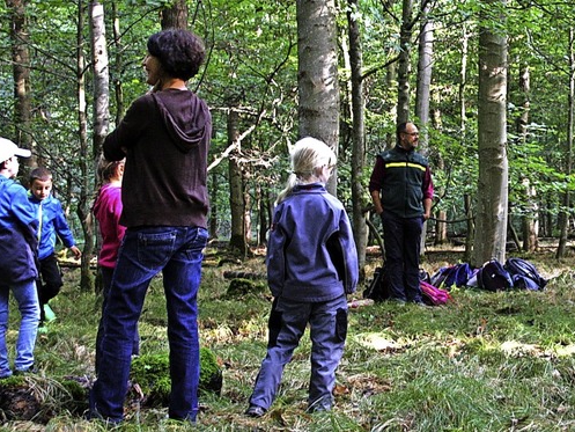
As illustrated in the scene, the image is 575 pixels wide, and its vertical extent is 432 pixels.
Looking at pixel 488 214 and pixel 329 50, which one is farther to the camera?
pixel 488 214

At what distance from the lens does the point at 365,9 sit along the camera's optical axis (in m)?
8.25

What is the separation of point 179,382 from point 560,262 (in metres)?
13.1

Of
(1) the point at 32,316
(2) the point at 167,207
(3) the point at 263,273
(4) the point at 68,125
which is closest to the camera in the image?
(2) the point at 167,207

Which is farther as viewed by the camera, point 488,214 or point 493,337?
point 488,214

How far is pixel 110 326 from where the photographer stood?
10.1 ft

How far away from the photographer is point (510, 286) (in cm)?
889

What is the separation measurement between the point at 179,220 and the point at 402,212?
4955mm

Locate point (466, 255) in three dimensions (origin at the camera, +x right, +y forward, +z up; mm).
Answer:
(4023, 14377, -884)

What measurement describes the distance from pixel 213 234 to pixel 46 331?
2117cm

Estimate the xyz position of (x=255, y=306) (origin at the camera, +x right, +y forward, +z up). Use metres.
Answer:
(-0.40, 7.68, -1.10)

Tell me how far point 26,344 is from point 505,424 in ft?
9.99

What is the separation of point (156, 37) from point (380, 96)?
14.5 metres

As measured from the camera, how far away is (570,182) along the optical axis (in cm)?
1198

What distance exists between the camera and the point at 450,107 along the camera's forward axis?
1941cm

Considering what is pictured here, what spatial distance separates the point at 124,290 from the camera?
306 centimetres

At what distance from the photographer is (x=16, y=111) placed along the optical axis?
35.0 feet

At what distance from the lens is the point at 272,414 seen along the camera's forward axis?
3402 mm

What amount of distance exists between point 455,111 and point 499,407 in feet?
55.0

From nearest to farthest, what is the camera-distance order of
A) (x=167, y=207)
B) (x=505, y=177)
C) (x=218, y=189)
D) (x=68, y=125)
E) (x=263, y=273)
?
(x=167, y=207) < (x=505, y=177) < (x=263, y=273) < (x=68, y=125) < (x=218, y=189)

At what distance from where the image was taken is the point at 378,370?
178 inches

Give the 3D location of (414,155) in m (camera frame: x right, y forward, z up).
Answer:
(1.56, 7.83, 0.74)

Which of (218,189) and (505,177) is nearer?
(505,177)
